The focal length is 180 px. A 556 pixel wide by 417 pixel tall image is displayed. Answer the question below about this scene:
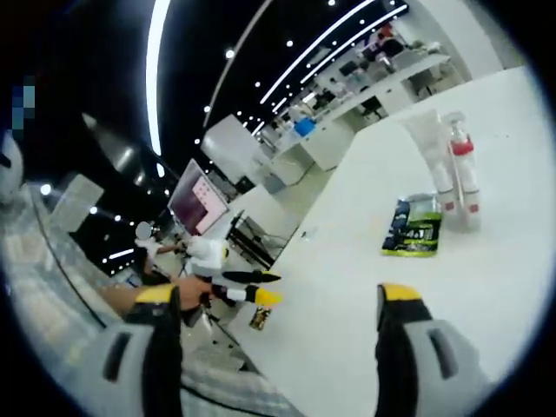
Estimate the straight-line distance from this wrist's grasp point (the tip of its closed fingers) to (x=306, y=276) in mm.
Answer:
307

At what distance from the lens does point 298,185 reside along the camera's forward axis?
3696mm

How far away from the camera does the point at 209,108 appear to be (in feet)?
11.03

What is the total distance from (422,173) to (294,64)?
5.39m

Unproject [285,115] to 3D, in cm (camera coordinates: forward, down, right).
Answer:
(478.0, -261.0, 20.4)

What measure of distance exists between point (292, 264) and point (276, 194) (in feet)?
13.25

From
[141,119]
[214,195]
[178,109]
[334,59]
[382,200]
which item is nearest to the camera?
[382,200]

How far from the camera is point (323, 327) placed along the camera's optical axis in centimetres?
26.1

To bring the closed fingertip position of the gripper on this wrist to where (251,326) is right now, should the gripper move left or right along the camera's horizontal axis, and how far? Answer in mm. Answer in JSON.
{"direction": "left", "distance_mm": 79}

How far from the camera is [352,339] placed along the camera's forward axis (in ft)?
0.67

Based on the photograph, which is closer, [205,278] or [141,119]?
[205,278]

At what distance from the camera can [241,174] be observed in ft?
15.05

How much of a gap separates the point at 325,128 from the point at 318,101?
3.15 m

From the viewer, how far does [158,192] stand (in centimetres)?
422.3

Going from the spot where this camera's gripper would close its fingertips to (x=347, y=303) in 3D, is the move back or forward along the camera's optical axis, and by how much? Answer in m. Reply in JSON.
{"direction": "forward", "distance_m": 0.142}

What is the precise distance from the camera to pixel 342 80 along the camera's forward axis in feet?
13.68

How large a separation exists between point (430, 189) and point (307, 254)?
0.35 m

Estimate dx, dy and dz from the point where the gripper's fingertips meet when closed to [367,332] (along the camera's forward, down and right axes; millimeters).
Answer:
(70, 131, 120)

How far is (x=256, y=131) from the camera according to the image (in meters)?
4.98

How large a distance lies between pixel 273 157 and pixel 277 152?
0.14 meters

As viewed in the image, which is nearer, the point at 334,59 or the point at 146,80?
the point at 146,80

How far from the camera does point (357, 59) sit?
11.357 ft

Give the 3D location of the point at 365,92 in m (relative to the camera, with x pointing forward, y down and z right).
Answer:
(2.288, -1.860, 1.416)

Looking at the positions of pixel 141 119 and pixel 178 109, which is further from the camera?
pixel 178 109

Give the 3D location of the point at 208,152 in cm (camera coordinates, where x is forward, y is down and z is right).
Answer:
(460.2, -149.2, -190.5)

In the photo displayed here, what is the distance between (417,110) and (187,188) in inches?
41.31

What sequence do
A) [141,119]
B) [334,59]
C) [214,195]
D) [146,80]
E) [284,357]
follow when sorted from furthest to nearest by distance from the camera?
1. [334,59]
2. [141,119]
3. [146,80]
4. [214,195]
5. [284,357]
